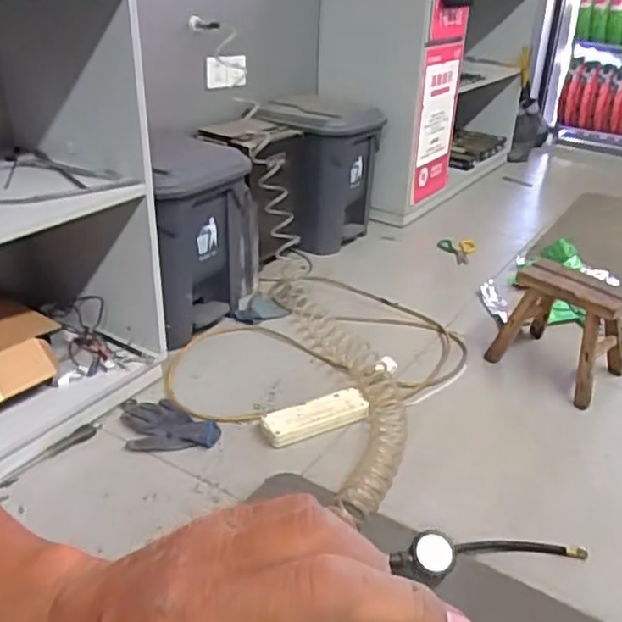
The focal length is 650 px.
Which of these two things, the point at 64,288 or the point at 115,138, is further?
the point at 64,288

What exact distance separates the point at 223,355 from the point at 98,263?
1.317 feet

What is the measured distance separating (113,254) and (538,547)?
1076mm

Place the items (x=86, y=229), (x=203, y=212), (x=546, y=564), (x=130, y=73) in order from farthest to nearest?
(x=203, y=212) → (x=86, y=229) → (x=130, y=73) → (x=546, y=564)

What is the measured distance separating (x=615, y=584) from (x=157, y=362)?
3.468 ft

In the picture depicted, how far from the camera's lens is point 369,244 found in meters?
2.58

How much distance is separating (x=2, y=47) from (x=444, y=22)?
1684mm

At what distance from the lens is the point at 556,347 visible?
1865mm

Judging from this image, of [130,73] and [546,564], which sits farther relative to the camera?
[130,73]

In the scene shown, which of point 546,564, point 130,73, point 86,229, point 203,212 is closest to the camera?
point 546,564

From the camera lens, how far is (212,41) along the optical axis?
198.3 centimetres

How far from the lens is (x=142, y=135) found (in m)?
1.40

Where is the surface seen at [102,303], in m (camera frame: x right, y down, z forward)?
(-0.500, -0.018, 1.617)

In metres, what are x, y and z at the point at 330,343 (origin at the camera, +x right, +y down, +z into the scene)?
(0.055, 0.088, 1.768)

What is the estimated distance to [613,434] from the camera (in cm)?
149.8

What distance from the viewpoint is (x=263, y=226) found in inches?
81.87

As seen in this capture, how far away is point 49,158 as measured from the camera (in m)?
1.49

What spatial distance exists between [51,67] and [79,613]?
1.41m

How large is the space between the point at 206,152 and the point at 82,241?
43.9cm

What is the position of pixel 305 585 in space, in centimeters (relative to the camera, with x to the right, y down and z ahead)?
(-0.1, 8.0, 19.2)

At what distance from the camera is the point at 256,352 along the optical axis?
176.9cm

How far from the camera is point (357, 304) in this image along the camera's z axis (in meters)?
2.04

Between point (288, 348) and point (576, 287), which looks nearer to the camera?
point (576, 287)
